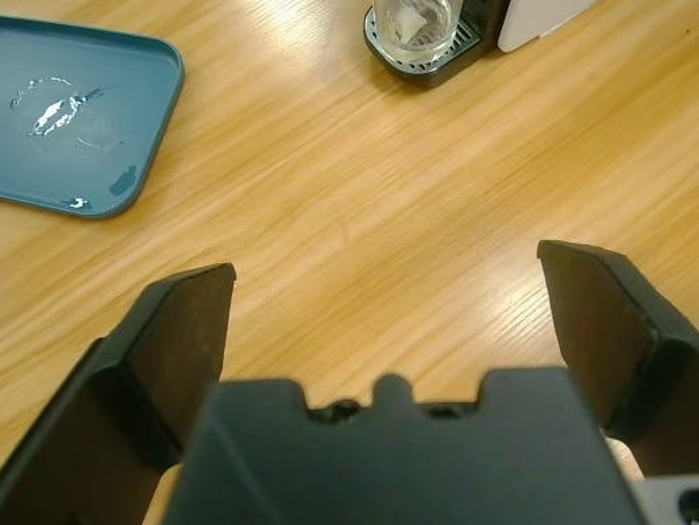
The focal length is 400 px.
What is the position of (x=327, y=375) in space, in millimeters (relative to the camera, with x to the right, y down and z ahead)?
(-17, 84, 293)

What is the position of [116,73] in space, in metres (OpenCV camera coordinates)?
(-0.203, -0.164, 0.381)

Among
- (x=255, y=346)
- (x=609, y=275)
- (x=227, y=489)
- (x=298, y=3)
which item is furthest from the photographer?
(x=298, y=3)

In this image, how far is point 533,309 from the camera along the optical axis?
29.3 cm

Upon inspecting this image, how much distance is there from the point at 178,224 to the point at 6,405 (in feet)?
0.596

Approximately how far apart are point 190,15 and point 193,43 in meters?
0.032

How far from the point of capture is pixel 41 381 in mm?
308

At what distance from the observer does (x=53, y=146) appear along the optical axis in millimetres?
364

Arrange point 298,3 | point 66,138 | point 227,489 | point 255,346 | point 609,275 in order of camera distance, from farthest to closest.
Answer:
point 298,3 → point 66,138 → point 255,346 → point 609,275 → point 227,489

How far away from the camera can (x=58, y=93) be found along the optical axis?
0.379 meters

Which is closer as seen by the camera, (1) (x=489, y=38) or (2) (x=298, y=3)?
(1) (x=489, y=38)

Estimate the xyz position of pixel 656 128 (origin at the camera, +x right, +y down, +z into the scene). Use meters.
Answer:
(0.261, -0.114, 0.329)

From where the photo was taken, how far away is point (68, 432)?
0.066m

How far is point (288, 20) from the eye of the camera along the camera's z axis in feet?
1.274

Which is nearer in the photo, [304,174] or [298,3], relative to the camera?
[304,174]

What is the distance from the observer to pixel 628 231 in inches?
12.00

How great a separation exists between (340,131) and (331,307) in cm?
15.1

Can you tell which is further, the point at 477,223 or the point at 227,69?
the point at 227,69

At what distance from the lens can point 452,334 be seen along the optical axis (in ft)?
0.963

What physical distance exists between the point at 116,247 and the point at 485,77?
1.110ft

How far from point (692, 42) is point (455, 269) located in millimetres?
313

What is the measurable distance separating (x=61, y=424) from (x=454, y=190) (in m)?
0.305

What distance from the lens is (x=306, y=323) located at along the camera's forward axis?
30.5 cm
